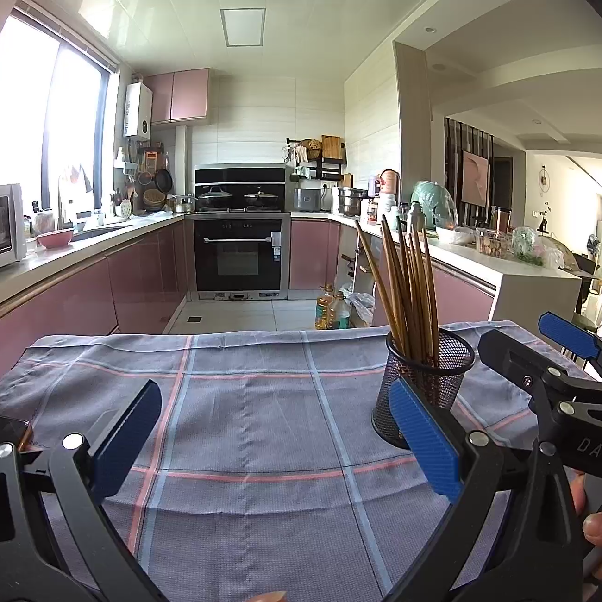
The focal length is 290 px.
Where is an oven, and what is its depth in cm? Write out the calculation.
Pixel: (237, 253)
Edges: (237, 212), (238, 299)
Span in the image = √((238 − 237)² + (299 − 212)²) = 87 px
Actual span ≈ 77.2 cm
Depth = focal length × actual span ÷ span in the image = 290 × 77.2 ÷ 87 = 257.3 cm
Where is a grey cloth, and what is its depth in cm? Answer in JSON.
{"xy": [263, 481], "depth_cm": 20.3}
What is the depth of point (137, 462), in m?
0.205
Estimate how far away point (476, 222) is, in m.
3.006
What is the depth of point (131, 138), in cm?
202.1
